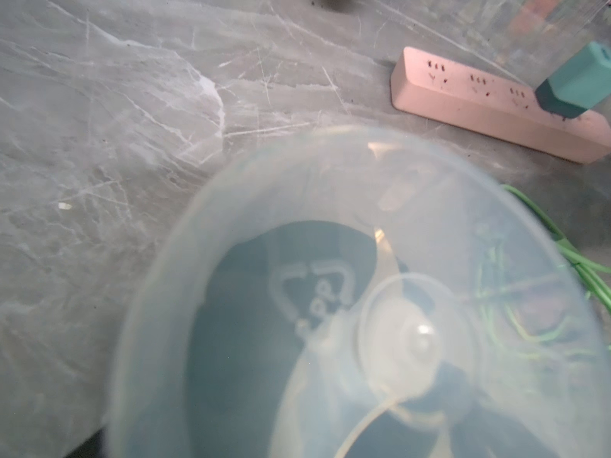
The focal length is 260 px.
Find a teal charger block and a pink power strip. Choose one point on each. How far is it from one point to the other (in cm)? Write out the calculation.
Teal charger block: at (597, 71), depth ≈ 20.7 cm
Pink power strip: at (445, 91), depth ≈ 21.6 cm
Difference in the image plane ≈ 11.9 cm
Depth difference = 21.6 - 20.7 = 0.9 cm
Total distance = √(difference in the image plane² + depth difference²) = √(11.9² + 0.9²) = 11.9 cm
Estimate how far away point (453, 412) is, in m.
0.087
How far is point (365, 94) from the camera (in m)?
0.230
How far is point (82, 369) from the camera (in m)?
0.115
